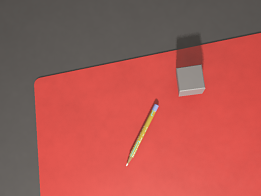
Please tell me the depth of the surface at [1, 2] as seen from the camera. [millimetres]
Roughly 490 mm
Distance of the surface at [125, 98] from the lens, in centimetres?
Roughly 39.7 cm
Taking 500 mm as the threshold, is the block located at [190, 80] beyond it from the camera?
No
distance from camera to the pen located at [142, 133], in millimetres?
Roughly 372 mm
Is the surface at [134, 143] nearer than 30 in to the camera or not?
Yes
